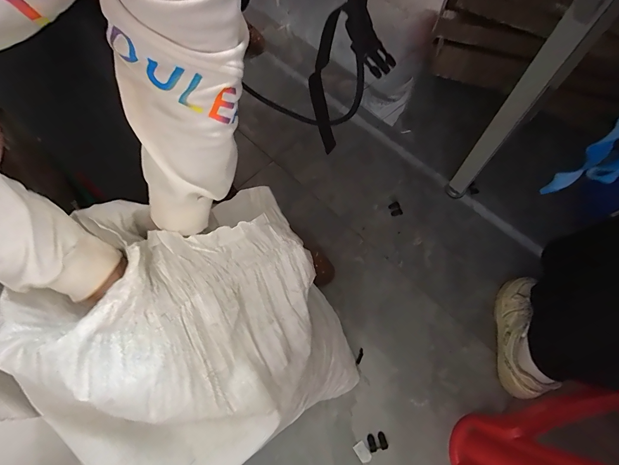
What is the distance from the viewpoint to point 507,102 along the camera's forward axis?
600mm

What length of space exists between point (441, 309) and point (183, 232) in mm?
606

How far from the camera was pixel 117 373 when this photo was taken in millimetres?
295

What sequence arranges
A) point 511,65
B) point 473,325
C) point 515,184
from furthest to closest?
point 515,184, point 511,65, point 473,325

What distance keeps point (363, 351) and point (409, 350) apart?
10.1cm

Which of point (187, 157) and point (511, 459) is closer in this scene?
point (187, 157)

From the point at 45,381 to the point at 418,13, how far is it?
1.52 meters

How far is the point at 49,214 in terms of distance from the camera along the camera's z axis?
0.32 meters

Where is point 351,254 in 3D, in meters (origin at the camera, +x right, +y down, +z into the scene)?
(0.100, 0.054, 0.754)

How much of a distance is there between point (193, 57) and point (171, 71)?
0.084 feet

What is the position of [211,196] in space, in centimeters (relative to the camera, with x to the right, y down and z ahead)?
(-9.8, -3.6, 31.4)

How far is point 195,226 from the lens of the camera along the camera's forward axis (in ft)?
1.08

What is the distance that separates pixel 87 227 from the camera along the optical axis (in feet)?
1.17

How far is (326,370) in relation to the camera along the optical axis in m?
0.53

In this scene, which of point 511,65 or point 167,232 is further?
point 511,65

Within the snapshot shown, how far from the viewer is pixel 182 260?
0.34 metres

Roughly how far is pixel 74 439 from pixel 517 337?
0.71 m

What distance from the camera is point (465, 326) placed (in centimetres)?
70.0

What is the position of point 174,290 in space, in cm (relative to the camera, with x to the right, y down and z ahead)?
(-15.2, 6.5, 35.3)

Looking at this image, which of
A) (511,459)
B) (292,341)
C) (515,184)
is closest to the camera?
(292,341)

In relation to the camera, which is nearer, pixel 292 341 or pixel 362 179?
pixel 292 341

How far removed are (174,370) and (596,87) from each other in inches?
42.34

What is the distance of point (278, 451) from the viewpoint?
0.61 m
